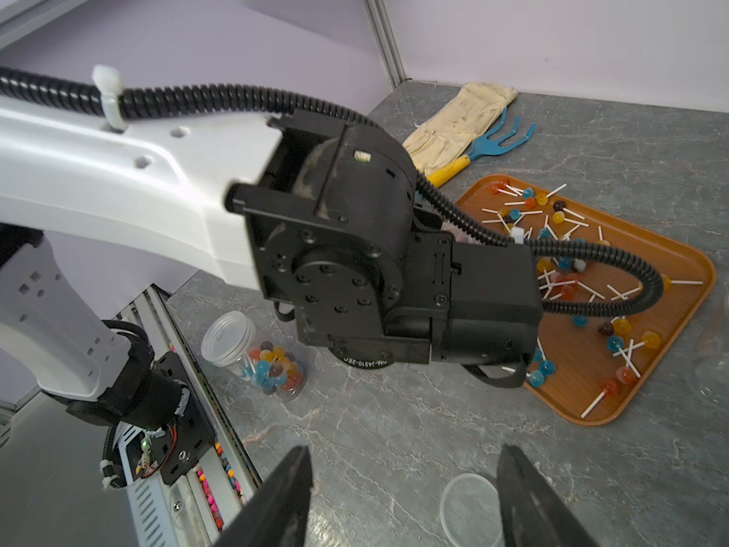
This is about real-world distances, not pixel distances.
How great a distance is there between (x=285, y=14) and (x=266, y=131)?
70.2cm

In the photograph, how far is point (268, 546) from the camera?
70 mm

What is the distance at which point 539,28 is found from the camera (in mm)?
541

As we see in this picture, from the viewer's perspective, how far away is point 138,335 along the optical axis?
0.47 m

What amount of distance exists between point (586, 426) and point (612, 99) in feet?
1.65

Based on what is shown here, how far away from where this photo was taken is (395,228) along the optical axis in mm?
128

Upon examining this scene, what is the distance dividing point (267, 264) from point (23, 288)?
0.27 metres

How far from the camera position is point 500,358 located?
164mm

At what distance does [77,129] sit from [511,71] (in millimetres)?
703

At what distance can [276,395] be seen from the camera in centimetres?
43.7

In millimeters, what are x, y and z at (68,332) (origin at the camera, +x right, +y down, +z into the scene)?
(-255, 48, 328)

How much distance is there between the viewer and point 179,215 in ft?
0.39

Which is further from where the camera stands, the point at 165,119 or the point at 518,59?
the point at 518,59

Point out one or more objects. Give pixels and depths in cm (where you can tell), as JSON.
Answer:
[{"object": "candies", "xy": [623, 327], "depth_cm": 30.9}, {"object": "table", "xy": [385, 426], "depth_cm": 36.8}, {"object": "brown tray", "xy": [581, 395], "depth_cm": 29.9}, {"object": "clear lid", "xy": [470, 511]}]

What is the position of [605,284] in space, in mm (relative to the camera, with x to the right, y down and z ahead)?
(265, 11, 347)

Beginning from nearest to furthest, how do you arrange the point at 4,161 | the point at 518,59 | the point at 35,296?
1. the point at 4,161
2. the point at 35,296
3. the point at 518,59

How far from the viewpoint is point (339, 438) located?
0.38 metres

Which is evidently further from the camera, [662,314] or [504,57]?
[504,57]
